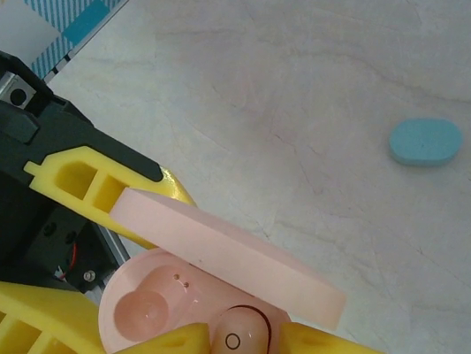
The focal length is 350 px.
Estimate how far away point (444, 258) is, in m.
0.310
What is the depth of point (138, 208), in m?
0.072
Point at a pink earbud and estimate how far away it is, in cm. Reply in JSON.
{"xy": [240, 346], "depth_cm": 8.7}
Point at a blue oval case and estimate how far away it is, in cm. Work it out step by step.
Pixel: (427, 142)
Edge pixels: (425, 119), (425, 166)
Size in pixels = 166 - 119 = 47 px
True size ≈ 4.4 cm
Distance = focal length · true size / size in pixels = 350 · 4.4 / 47 = 32.8 cm
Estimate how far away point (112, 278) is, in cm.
10.1
